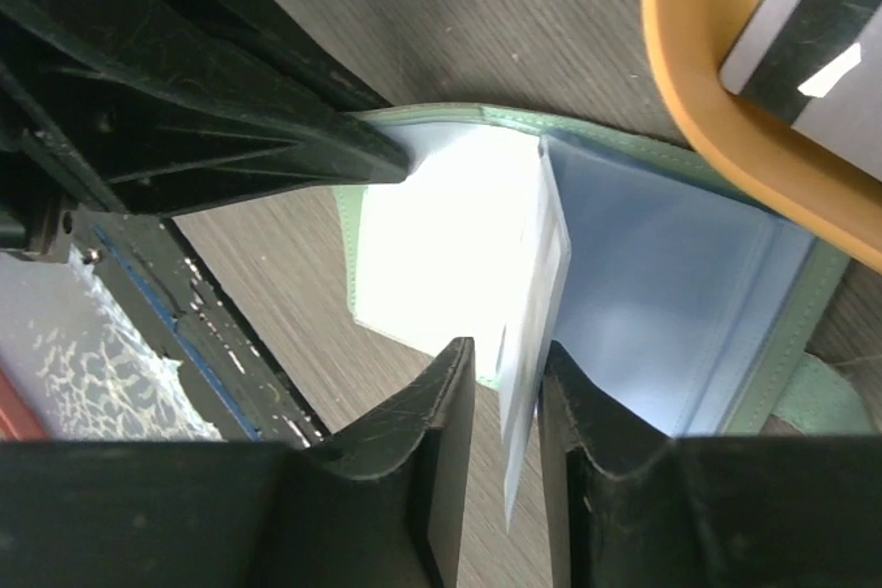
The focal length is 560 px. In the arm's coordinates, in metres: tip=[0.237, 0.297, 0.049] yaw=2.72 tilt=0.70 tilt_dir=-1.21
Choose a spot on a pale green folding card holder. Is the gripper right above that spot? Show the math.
Pale green folding card holder: at (798, 389)
Going straight down, the gripper lands at: (554, 308)
Gap right in the picture ~ 0.070 m
Gap up in the picture ~ -0.009 m
Picture right, in the arm's axes = (cos(yaw), sin(yaw)) = (cos(2.72), sin(2.72)) = (-0.912, 0.409)
Picture up, in the arm's axes = (-sin(yaw), cos(yaw)) = (-0.409, -0.912)
Move = gap right * picture right + gap up * picture up = 0.070 * (-0.912, 0.409) + (-0.009) * (-0.409, -0.912) = (-0.060, 0.037) m
New position = tip + move = (0.237, 0.297) + (-0.060, 0.037) = (0.177, 0.334) m
Length of the move = sqrt((-0.060)**2 + 0.037**2) = 0.070 m
Lined up (within 0.02 m)? 0.070 >= 0.02, so no
